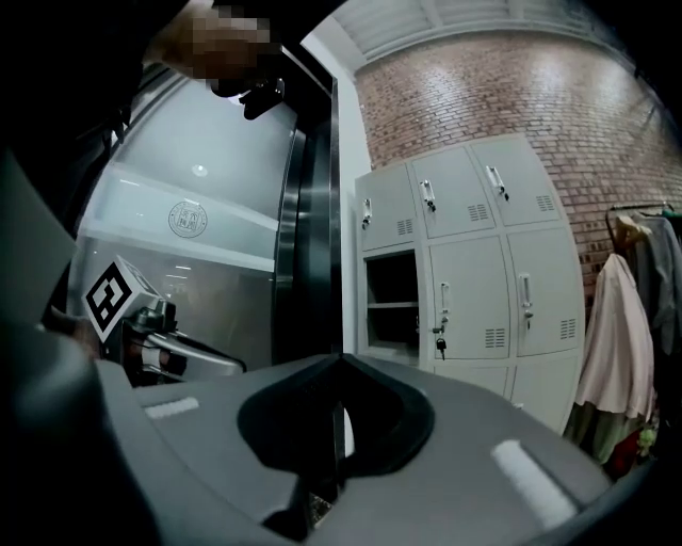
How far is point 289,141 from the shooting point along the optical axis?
2.539ft

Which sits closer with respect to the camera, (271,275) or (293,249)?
(271,275)

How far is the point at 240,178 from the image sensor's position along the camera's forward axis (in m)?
0.539

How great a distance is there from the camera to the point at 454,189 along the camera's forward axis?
53.5 cm

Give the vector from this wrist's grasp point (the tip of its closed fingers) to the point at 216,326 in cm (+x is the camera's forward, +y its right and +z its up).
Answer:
(32.0, -39.6, -12.5)

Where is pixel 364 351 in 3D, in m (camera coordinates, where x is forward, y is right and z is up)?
(0.653, 0.099, -0.347)

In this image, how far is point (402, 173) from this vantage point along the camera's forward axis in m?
0.680

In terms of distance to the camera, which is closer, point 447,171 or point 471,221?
point 471,221

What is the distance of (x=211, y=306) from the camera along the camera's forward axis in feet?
1.392

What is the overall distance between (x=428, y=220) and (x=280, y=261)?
638mm

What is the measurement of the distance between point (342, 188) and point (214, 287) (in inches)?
29.41

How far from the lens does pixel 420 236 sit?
59.7cm

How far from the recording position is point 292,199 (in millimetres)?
754

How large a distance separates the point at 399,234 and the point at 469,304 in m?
0.383

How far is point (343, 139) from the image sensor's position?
939 mm

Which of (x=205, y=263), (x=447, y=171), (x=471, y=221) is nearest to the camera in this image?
(x=205, y=263)

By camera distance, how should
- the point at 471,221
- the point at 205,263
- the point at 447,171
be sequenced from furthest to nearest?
the point at 447,171 → the point at 471,221 → the point at 205,263

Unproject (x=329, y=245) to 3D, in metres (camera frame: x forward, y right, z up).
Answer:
(0.618, -0.048, 0.100)

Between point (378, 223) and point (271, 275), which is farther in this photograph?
point (378, 223)

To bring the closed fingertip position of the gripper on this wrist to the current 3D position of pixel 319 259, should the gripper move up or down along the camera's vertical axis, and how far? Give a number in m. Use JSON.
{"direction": "up", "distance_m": 0.100}

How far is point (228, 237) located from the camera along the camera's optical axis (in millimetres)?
497

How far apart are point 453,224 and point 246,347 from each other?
2.909ft

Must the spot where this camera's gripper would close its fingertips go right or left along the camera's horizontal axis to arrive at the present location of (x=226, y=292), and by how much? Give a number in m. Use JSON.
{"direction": "left", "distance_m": 0.383}

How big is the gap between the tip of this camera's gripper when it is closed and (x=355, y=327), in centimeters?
64.5

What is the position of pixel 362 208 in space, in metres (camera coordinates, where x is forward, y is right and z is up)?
(0.776, 0.104, 0.317)

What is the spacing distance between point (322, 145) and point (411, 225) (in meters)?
0.675

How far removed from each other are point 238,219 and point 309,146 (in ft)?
2.240
